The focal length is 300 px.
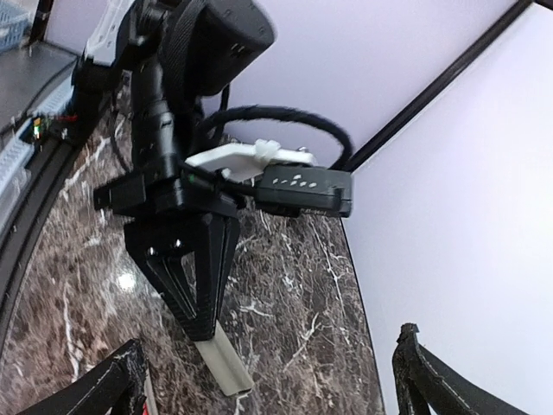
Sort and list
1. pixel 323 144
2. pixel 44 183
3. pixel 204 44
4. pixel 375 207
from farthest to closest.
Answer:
1. pixel 323 144
2. pixel 375 207
3. pixel 44 183
4. pixel 204 44

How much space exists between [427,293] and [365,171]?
45.2 centimetres

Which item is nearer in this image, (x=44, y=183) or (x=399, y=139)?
(x=44, y=183)

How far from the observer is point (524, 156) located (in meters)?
0.486

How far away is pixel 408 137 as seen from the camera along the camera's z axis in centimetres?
81.0

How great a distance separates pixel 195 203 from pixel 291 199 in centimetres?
5.0

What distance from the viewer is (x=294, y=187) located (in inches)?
6.11

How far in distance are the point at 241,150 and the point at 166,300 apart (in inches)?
4.10

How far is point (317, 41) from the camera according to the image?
0.650 meters

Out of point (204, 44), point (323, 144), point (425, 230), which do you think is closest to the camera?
point (204, 44)

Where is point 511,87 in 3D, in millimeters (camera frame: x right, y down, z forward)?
(625, -310, 539)

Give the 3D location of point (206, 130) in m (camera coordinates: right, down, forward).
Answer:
(-0.041, -0.051, 0.186)

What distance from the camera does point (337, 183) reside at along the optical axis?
15.1 cm

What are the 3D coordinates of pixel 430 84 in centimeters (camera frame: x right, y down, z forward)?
(49.1, -37.4, 74.9)

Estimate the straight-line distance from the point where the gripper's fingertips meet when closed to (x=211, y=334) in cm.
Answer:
8.7

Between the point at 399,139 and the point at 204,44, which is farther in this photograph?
the point at 399,139

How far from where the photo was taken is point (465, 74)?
0.676m

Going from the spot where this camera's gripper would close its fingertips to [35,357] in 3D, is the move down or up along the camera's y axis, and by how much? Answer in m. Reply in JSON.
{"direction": "down", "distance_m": 0.127}

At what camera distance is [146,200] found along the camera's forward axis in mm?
144

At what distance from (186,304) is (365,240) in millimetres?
728

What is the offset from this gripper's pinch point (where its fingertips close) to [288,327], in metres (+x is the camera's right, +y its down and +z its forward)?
(0.037, 0.171, 0.429)

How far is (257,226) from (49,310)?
0.442m

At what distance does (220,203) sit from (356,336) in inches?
22.87

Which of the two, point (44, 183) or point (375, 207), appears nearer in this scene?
point (44, 183)

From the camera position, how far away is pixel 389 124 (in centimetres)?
85.3

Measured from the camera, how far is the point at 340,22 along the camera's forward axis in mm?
613

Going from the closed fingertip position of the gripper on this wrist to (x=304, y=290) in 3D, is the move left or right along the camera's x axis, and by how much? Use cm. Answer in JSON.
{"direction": "right", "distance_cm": 7.7}
